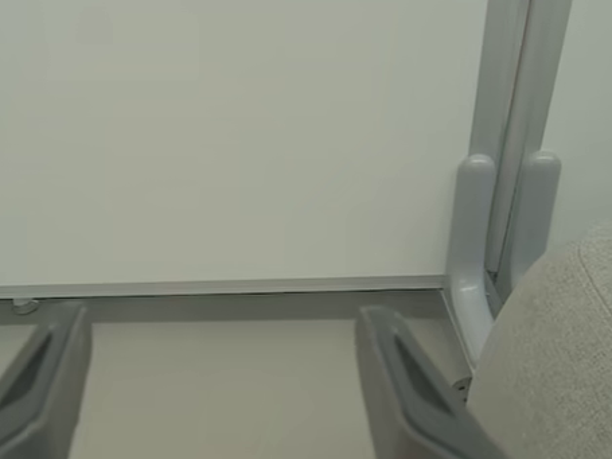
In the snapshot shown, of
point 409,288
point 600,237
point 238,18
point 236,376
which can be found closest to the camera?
point 600,237

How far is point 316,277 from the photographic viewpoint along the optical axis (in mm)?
841

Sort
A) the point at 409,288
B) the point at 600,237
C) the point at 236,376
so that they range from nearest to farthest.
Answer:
the point at 600,237 < the point at 236,376 < the point at 409,288

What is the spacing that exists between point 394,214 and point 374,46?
198 mm

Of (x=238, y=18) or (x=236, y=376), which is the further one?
(x=236, y=376)

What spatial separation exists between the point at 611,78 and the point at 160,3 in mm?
462

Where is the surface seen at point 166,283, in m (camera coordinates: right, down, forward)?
(-0.180, 0.070, 0.836)

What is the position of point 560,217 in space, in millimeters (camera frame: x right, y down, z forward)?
(285, -11, 811)

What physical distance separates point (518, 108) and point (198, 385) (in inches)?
18.51

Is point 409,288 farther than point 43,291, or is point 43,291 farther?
point 409,288

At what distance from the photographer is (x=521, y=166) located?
0.770 meters

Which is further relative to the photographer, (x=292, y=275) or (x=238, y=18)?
(x=292, y=275)

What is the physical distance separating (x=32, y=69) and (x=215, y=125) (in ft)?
0.684

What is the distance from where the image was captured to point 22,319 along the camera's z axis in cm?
88.9

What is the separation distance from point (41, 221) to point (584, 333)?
625mm

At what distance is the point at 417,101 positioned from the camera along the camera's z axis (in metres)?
0.736

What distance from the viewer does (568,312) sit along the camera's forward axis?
404mm

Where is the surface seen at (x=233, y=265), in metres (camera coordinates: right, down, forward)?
(-0.092, 0.047, 0.828)

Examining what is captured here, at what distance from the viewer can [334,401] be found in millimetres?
757

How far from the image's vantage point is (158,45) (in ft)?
2.258

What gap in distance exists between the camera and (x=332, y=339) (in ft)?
2.791

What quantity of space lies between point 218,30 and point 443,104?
9.79 inches

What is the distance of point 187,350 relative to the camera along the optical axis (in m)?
0.832
